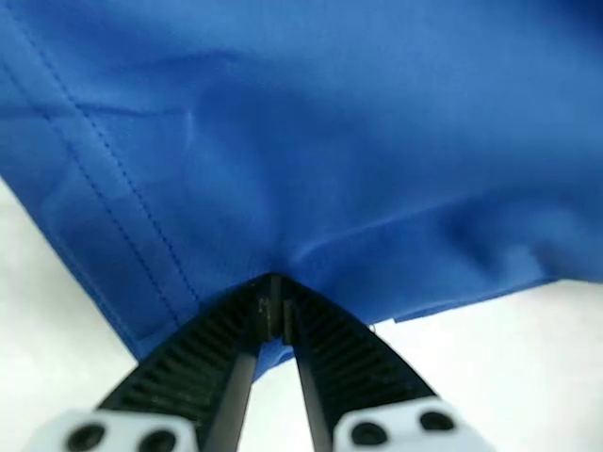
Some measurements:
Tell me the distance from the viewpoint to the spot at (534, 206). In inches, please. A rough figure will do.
Approximately 4 in

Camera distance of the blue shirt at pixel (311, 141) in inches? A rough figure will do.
Approximately 4 in

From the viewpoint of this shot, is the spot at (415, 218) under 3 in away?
No

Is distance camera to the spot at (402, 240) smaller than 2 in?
No

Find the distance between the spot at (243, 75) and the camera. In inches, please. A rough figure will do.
Approximately 4 in

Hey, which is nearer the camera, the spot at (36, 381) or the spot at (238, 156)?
The spot at (238, 156)

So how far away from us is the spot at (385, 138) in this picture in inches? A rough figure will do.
Approximately 4 in

